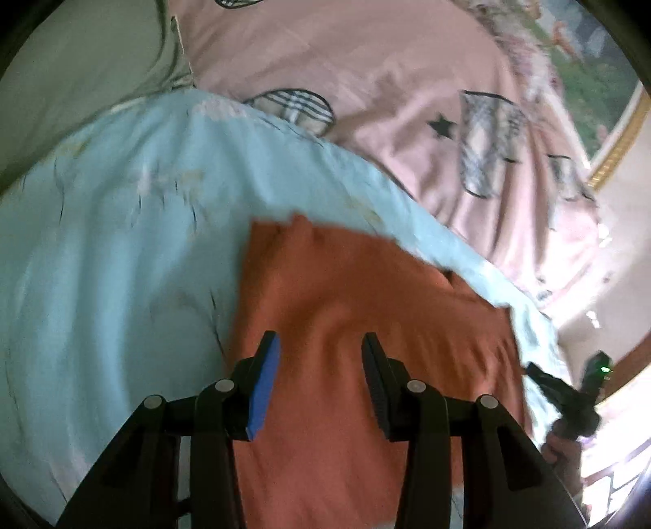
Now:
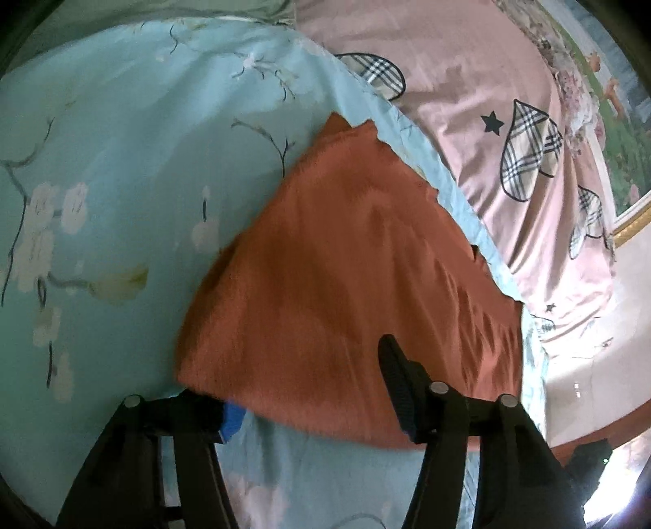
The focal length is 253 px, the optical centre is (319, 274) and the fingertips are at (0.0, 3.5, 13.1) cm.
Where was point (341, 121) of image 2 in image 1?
[267, 228]
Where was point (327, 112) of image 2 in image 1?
[249, 216]
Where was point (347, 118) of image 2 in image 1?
[274, 209]
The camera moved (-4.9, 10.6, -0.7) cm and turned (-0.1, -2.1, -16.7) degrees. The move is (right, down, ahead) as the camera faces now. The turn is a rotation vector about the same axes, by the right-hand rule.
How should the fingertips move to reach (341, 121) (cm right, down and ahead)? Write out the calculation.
In image 1: (267, 228)
Lens distortion: too large to triangulate
Depth ≈ 22.8 cm
Right of the camera ≈ 2.2 cm
Down from the camera ≈ -16.0 cm
Offset = (right, down, depth) − fingertips = (2.2, -16.0, 22.8) − (0.0, 3.5, 13.1) = (2.2, -19.5, 9.7) cm
Between the fingers? no
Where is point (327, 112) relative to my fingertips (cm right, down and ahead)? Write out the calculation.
In image 1: (249, 216)
Lens distortion: too large to triangulate
Depth ≈ 24.2 cm
Right of the camera ≈ 0.9 cm
Down from the camera ≈ -18.2 cm
Offset = (right, down, depth) − fingertips = (0.9, -18.2, 24.2) − (0.0, 3.5, 13.1) = (0.9, -21.7, 11.1) cm
Between the fingers? no
